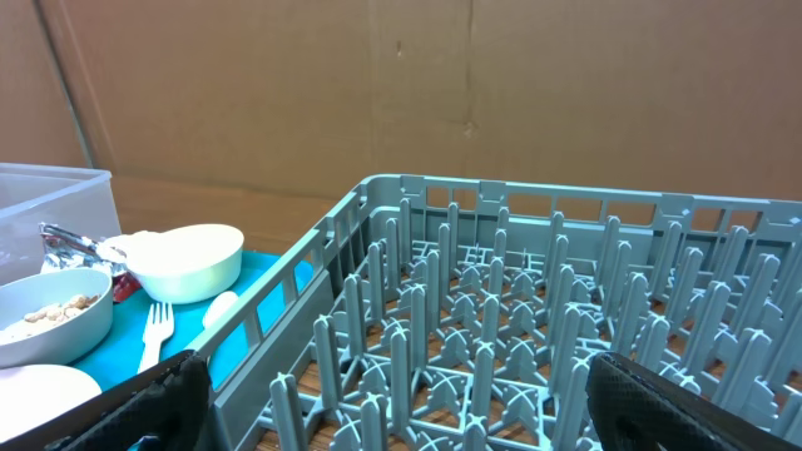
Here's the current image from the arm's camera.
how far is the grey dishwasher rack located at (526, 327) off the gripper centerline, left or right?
11.5 centimeters right
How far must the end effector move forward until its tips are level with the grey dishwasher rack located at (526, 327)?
About 22.3 centimeters
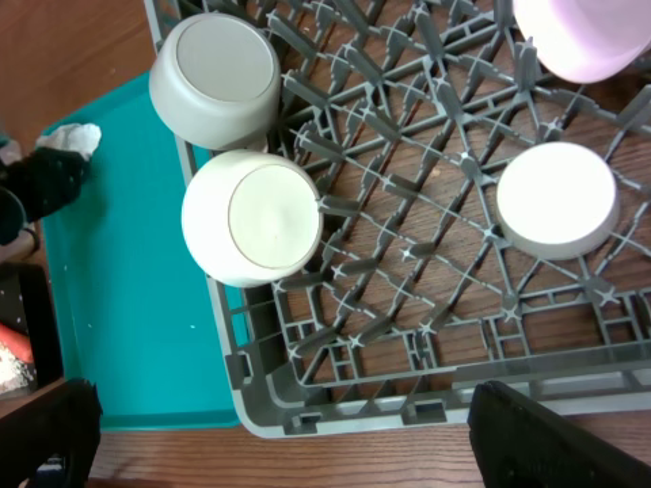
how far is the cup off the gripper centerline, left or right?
14.9 centimeters right
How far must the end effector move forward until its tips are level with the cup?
About 15.9 centimeters
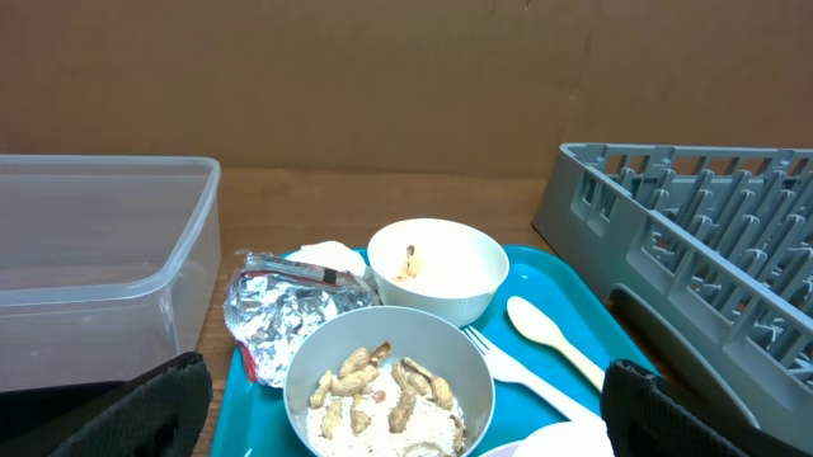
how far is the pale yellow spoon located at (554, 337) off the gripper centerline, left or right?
11.8 centimeters right
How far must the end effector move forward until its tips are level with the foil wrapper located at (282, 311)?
About 16.4 centimeters
